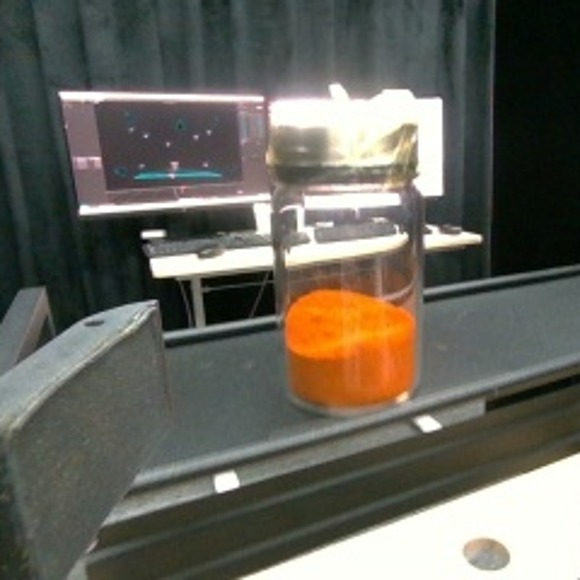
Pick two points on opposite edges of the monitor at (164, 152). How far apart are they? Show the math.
Real size ≈ 37.9 cm
Opposite edges: (162, 95), (167, 211)
Size in the image = √((167 − 162)² + (211 − 95)²) = 116 px
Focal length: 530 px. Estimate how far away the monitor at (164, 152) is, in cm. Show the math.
Depth = focal length × real size ÷ size in the image = 530 × 37.9 ÷ 116 = 173.2 cm
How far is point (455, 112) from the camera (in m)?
2.253
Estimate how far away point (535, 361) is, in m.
0.220
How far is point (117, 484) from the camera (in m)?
0.079
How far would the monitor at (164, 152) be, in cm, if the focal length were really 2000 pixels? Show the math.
Depth = focal length × real size ÷ size in the image = 2000 × 37.9 ÷ 116 = 653.4 cm
